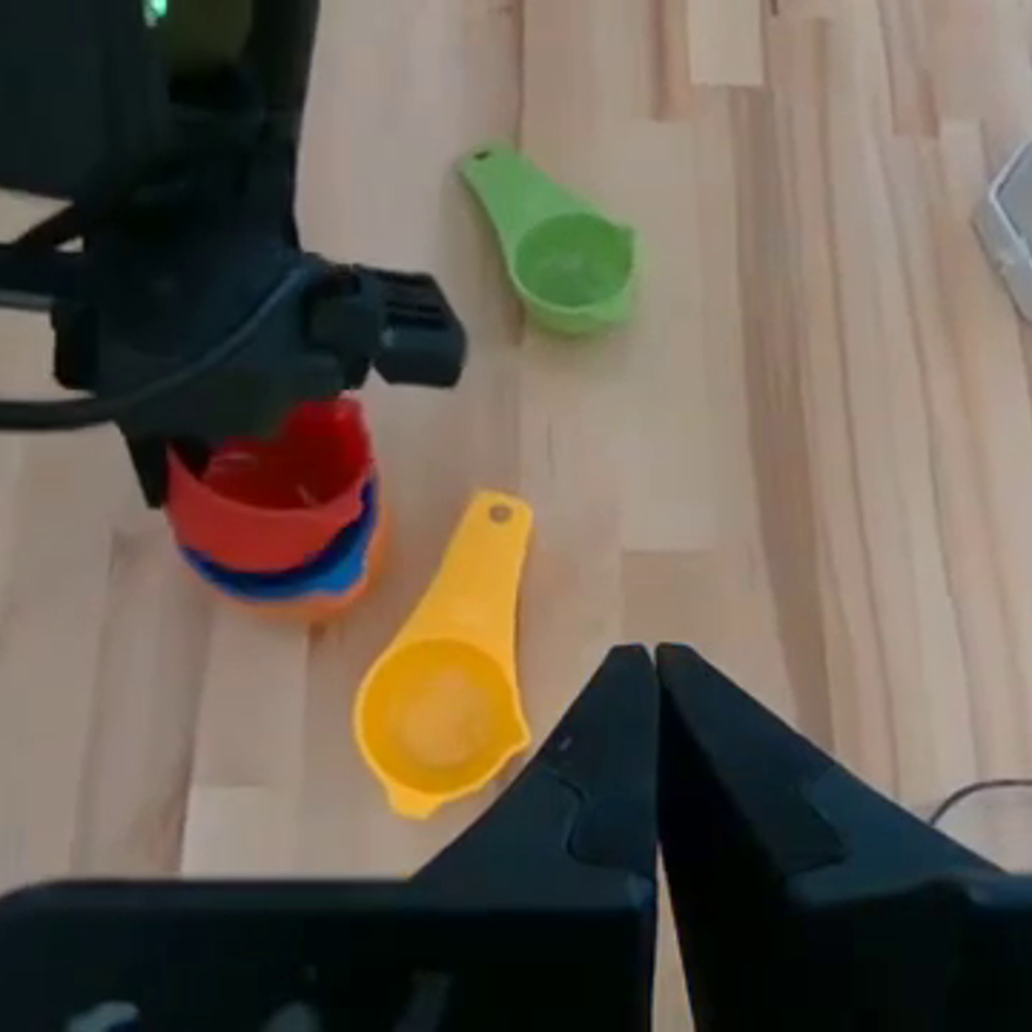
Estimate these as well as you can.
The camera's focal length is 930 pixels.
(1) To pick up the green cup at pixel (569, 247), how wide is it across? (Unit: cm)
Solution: 5.1 cm
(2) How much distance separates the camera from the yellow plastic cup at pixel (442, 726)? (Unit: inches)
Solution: 15.1 in
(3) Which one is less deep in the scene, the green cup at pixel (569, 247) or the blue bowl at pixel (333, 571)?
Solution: the blue bowl
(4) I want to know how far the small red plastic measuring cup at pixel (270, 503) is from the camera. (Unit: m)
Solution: 0.340 m
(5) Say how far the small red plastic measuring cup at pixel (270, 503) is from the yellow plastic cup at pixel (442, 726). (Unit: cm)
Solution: 11.6 cm
